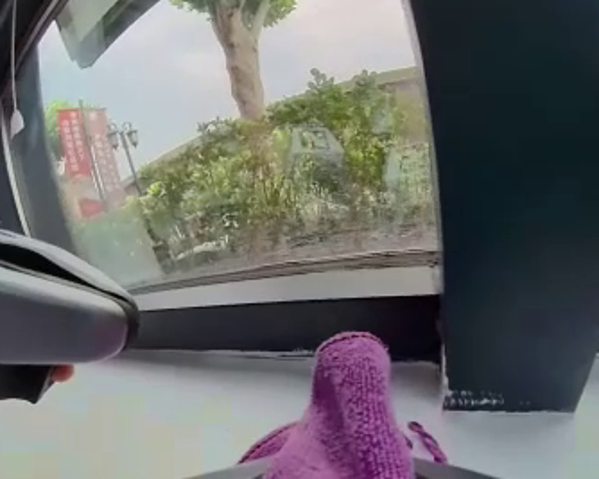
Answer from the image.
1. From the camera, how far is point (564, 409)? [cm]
Approx. 7.9cm
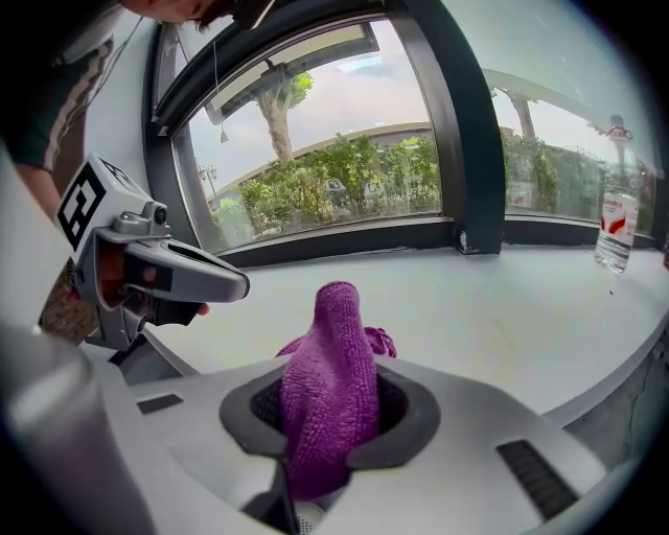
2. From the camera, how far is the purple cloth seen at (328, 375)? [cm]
Approx. 6.5cm
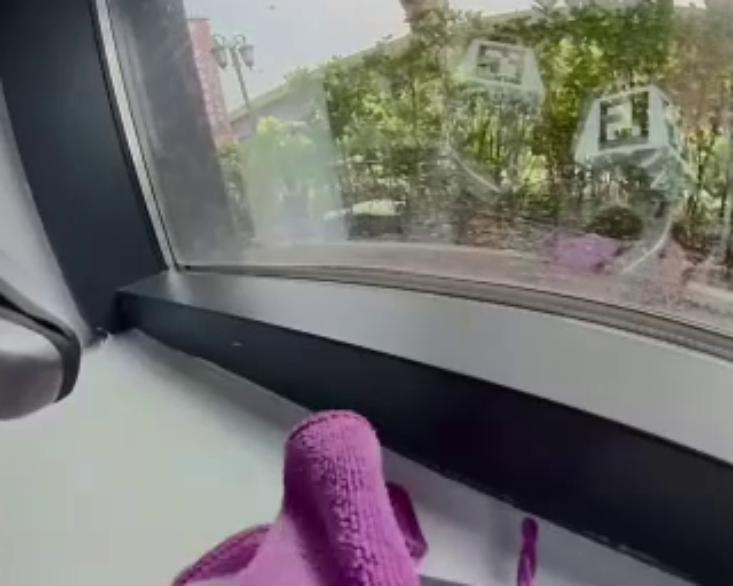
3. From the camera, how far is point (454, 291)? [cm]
Approx. 18.5cm
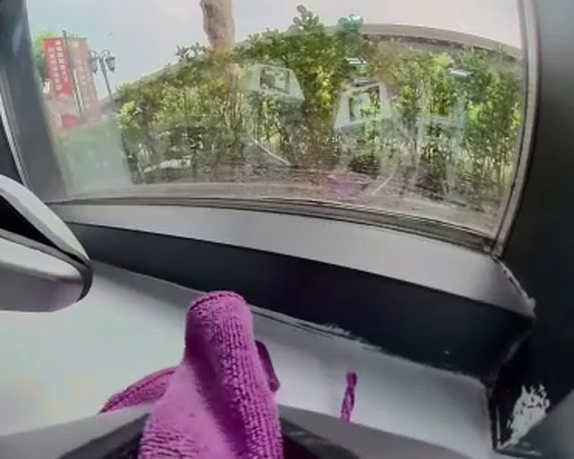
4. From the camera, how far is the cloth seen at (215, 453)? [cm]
Approx. 4.4cm
